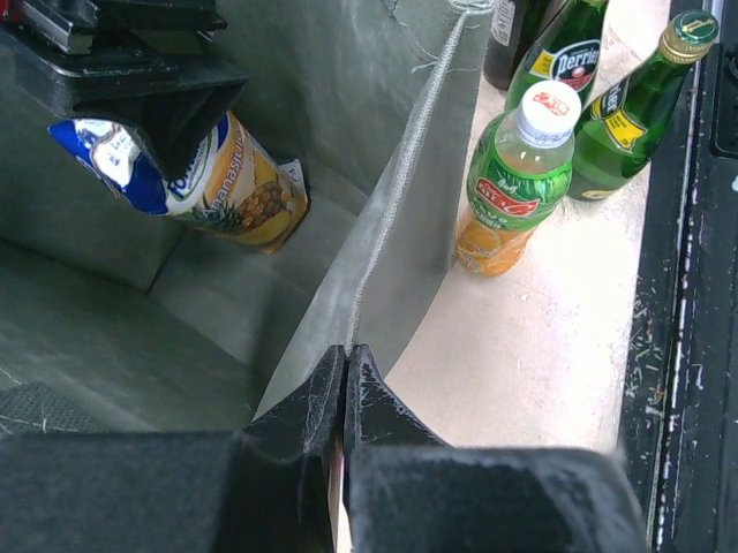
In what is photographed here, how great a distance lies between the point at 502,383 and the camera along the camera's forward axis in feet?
1.32

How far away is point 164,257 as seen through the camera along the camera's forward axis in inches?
17.56

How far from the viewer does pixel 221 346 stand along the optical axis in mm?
429

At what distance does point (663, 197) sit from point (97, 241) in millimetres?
517

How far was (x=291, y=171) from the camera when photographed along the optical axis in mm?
440

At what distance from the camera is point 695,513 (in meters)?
0.36

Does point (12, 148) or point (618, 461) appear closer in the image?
point (12, 148)

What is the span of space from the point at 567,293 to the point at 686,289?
105 mm

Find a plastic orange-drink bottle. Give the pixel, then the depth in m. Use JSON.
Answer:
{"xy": [514, 184], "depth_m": 0.257}

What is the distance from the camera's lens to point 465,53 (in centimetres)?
18.2

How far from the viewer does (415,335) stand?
41.9cm

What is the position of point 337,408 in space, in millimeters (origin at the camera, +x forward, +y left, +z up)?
(94, 8, -27)

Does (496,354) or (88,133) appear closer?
(88,133)

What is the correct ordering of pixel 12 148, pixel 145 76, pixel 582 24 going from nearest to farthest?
pixel 145 76 → pixel 12 148 → pixel 582 24

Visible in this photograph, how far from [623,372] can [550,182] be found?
230 millimetres

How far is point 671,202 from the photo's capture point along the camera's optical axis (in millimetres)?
434

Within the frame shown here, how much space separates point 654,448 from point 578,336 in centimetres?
11.2

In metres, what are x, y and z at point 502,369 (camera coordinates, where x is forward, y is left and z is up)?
(0.406, -0.115, -0.080)
